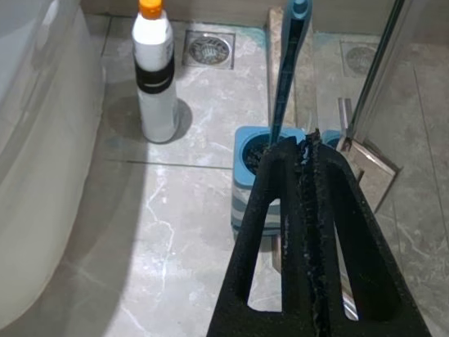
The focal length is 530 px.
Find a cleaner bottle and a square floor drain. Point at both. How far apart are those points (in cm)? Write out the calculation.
Cleaner bottle: at (151, 29), depth ≈ 71.7 cm
Square floor drain: at (209, 45), depth ≈ 102.4 cm
Offset in the image plane ≈ 8.2 cm
Depth offset = 102.4 - 71.7 = 30.7 cm
Straight-line distance = √(offset in the image plane² + depth offset²) = √(8.2² + 30.7²) = 31.8 cm
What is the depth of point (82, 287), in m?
0.748
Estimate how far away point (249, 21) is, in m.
1.056
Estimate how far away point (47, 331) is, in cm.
71.4
